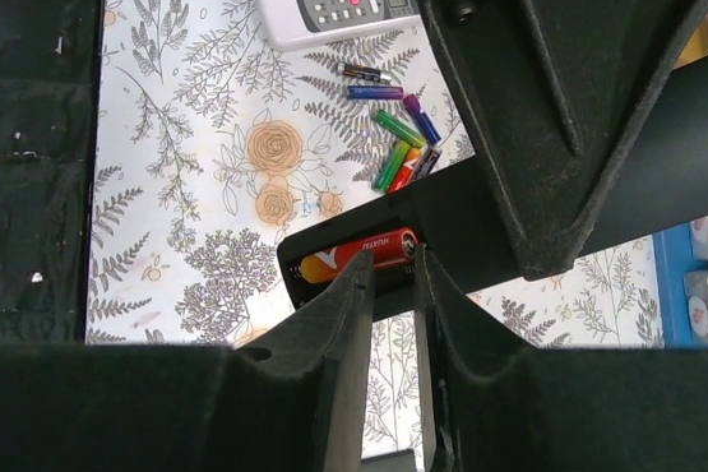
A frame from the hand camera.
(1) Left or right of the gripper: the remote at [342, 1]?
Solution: Left, I think.
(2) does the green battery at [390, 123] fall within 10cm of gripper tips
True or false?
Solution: false
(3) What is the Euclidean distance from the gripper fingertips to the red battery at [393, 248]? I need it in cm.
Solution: Distance is 0.6cm.
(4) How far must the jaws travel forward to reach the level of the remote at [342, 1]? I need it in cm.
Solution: Estimated 26.4cm.
